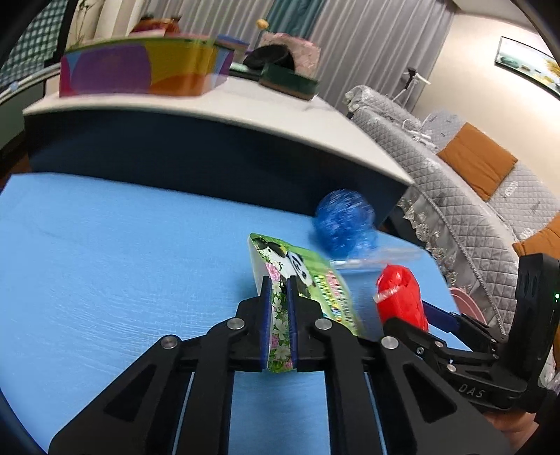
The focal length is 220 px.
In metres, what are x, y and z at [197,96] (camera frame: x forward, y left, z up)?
(0.204, 0.097, 0.155)

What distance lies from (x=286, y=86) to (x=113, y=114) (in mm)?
374

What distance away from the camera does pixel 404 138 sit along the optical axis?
0.893 m

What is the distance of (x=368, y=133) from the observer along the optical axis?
1.173m

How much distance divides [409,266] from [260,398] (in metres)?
0.273

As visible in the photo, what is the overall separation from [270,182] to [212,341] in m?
0.189

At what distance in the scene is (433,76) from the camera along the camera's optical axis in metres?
1.390

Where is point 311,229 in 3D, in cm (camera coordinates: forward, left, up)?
(25.5, -3.7, -0.2)

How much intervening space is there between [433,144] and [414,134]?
22.0 cm

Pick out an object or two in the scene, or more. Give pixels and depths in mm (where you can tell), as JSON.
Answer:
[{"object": "blue table", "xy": [123, 263], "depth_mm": 147}, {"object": "dark counter", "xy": [210, 116], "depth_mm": 175}, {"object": "green panda snack wrapper", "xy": [308, 280], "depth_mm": 150}, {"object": "grey quilted sofa", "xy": [473, 196]}, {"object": "colourful box", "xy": [140, 70], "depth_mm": 150}]

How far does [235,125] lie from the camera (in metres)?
0.183

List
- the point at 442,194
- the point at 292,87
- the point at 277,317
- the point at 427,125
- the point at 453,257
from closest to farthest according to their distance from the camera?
the point at 277,317 < the point at 292,87 < the point at 453,257 < the point at 442,194 < the point at 427,125

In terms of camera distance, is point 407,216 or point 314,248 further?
point 407,216

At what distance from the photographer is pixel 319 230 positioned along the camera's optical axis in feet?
0.767

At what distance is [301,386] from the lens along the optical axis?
0.423 feet

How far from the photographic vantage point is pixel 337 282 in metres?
0.171

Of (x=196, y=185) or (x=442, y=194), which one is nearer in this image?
(x=196, y=185)

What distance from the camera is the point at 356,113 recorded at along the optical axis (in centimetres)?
133.8
